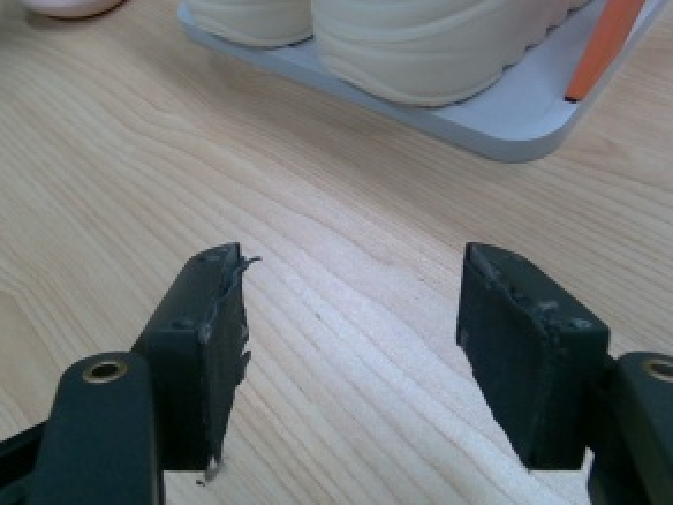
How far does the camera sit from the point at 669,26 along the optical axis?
0.235m

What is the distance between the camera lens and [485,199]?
203mm

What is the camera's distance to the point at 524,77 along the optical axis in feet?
0.717

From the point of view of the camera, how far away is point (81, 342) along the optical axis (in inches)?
7.94

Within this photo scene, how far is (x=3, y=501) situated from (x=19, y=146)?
0.280 m

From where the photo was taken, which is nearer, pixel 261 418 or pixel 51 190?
pixel 261 418

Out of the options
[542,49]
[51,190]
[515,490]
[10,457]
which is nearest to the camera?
[10,457]

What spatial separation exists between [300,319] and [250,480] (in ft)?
0.191

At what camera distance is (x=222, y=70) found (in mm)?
282

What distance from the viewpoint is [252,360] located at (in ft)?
0.602

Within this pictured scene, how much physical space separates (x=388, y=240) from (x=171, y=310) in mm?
133

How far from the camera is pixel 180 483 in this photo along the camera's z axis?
165 millimetres

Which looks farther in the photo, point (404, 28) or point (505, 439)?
point (404, 28)

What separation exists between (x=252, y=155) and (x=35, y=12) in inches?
10.30

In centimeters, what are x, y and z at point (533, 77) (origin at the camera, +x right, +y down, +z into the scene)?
(8.4, -7.5, 21.7)

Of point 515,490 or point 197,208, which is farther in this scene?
point 197,208

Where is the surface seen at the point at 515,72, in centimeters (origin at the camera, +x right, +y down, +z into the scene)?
(7.7, -7.8, 22.1)

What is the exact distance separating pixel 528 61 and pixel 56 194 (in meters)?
0.238

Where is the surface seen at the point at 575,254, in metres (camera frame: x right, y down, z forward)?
(0.085, 0.001, 0.183)

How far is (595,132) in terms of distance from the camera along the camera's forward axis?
21.0cm

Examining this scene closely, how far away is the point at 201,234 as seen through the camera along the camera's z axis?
0.221 m

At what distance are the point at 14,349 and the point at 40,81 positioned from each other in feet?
0.635

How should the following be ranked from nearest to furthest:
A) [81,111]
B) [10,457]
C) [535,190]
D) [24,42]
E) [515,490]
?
[10,457]
[515,490]
[535,190]
[81,111]
[24,42]
